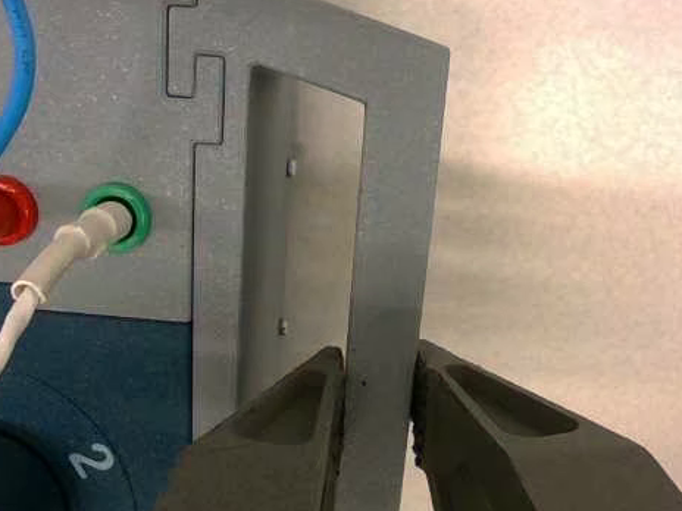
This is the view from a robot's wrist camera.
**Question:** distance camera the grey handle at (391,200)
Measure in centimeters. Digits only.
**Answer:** 11.5

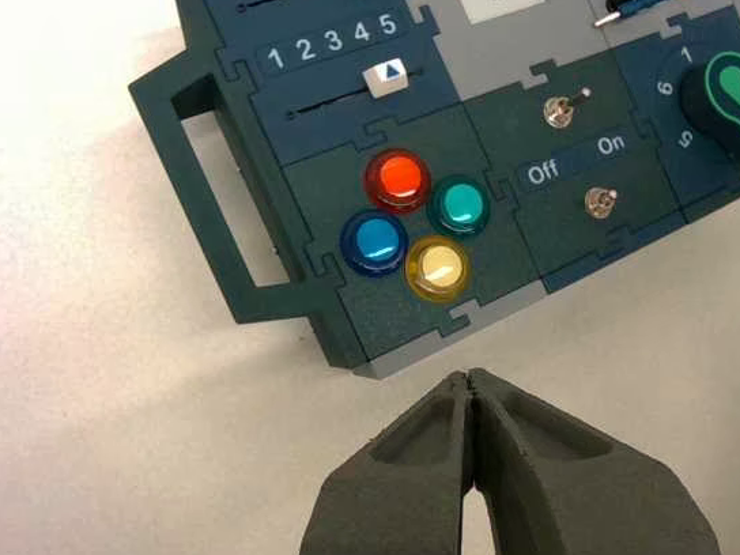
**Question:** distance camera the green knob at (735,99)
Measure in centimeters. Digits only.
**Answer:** 31.1

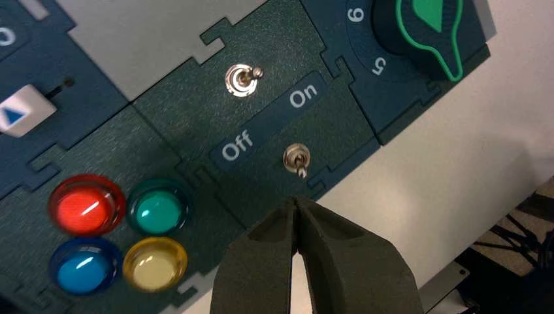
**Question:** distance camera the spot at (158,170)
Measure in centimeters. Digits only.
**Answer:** 14.6

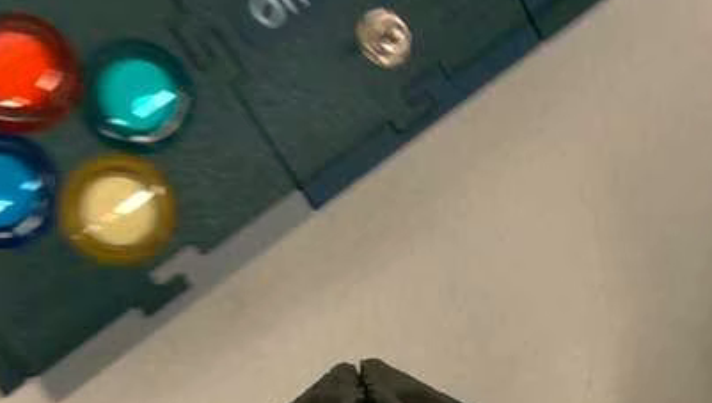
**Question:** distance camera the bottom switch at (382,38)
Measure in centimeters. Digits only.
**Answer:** 25.1

